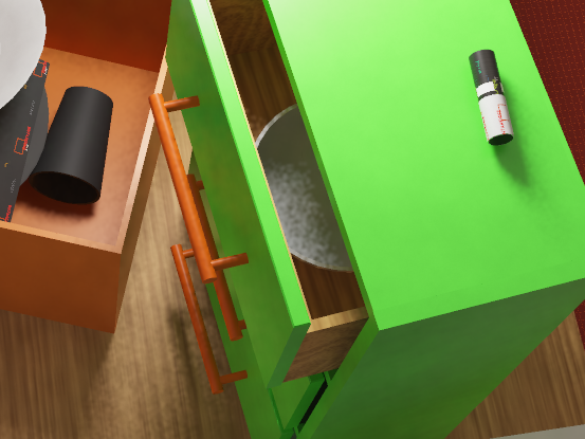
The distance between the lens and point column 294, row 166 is 1.1 metres.
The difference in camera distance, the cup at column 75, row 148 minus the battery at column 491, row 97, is 0.4 metres.
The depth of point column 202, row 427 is 1.4 metres.
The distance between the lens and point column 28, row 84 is 1.3 metres.
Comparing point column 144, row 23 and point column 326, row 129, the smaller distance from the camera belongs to point column 326, row 129.
